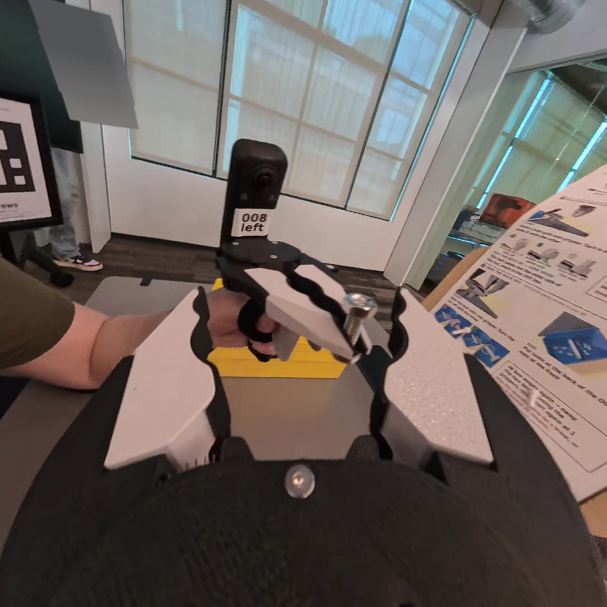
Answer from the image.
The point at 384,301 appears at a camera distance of 2.9 m.
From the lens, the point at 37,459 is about 0.3 m away.
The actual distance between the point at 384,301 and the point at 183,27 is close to 3.0 m.
